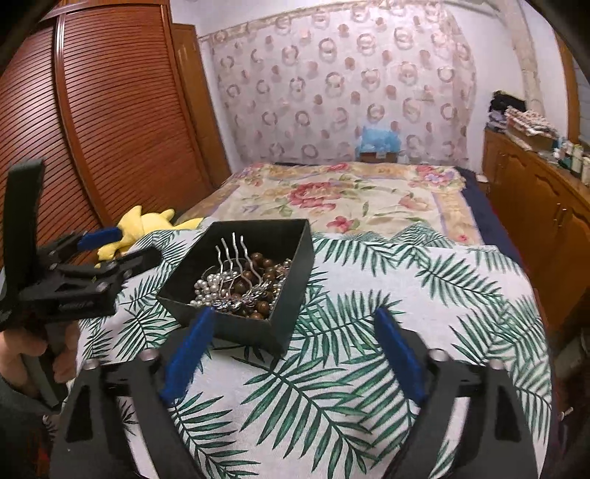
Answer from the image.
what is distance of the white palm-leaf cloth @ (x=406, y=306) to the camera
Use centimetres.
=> 19.8cm
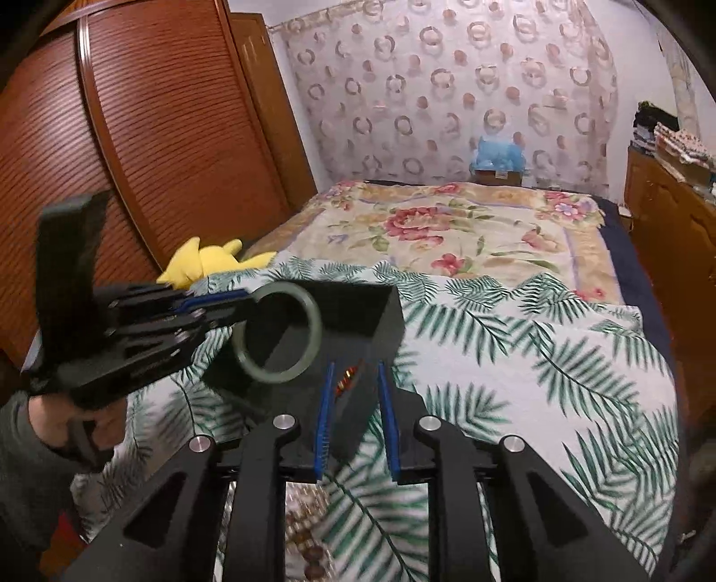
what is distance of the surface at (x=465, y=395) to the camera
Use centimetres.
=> 19.1cm
